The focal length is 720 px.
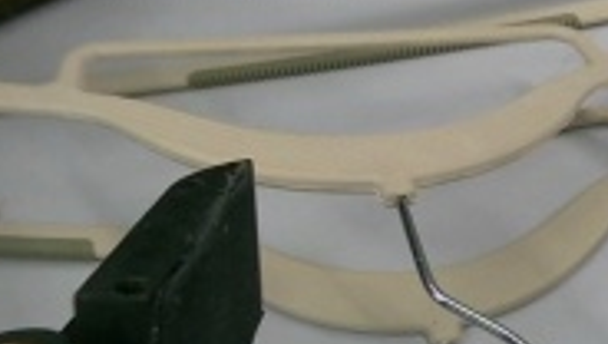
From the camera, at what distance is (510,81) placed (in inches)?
9.86

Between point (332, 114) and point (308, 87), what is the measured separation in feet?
0.057

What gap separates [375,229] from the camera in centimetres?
22.0

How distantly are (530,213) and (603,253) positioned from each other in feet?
0.081

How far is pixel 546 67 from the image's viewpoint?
0.251 meters

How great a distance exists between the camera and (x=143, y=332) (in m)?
0.070

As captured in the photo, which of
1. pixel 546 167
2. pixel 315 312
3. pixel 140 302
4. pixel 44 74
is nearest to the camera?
pixel 140 302

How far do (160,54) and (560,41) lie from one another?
0.153 metres

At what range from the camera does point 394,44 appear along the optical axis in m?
0.270

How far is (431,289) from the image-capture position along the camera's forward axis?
0.638ft

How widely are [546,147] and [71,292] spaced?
15.4 centimetres

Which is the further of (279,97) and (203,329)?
(279,97)

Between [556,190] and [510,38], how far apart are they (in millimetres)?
72

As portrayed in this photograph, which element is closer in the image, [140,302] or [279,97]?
[140,302]

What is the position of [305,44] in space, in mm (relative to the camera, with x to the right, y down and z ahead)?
(2, -49, 278)

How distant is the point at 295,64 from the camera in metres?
0.271

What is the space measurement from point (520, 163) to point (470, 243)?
0.035 metres

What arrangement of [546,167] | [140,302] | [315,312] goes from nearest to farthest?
[140,302], [315,312], [546,167]

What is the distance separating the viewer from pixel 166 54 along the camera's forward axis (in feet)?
0.948

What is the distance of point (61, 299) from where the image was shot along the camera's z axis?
0.739 feet

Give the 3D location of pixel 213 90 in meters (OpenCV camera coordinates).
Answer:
(-0.032, -0.030, 0.275)

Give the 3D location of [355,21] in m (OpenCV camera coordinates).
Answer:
(0.021, -0.060, 0.287)

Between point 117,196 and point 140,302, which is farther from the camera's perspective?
point 117,196
